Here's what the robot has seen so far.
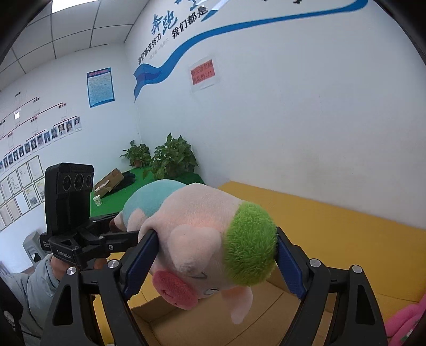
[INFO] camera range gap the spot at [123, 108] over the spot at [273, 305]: 162.2 cm
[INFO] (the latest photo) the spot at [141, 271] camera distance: 7.8 cm
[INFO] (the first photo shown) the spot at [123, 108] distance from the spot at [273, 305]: 259.5 cm
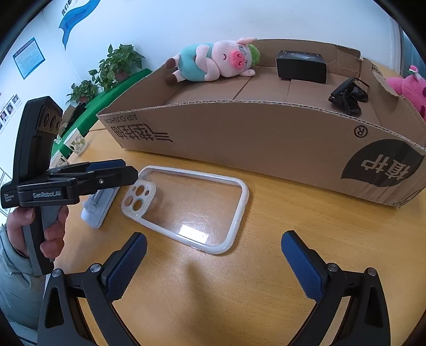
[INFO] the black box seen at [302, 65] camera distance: 20.6 cm
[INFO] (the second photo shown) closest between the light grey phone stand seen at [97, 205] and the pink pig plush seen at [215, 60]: the light grey phone stand
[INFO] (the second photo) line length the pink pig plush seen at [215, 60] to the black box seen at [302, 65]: 17.1 cm
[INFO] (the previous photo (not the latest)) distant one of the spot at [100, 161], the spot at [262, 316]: the spot at [100, 161]
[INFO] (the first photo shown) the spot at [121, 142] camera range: 204.2 cm
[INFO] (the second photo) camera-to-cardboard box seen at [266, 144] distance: 11.7 cm
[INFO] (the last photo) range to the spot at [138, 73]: 94.8 cm
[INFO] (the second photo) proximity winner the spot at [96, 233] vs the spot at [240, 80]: the spot at [96, 233]
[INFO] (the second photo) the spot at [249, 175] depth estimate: 16.5 cm
